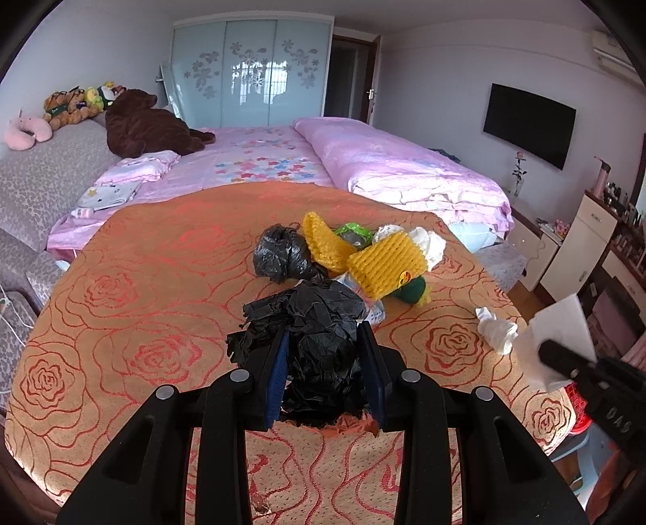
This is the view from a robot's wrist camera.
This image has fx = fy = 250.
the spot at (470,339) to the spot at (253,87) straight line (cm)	370.6
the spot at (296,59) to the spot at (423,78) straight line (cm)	171.0
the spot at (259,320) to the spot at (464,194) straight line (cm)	92.4
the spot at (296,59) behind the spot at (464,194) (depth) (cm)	173.1
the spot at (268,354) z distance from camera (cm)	8.5
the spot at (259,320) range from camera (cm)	11.3
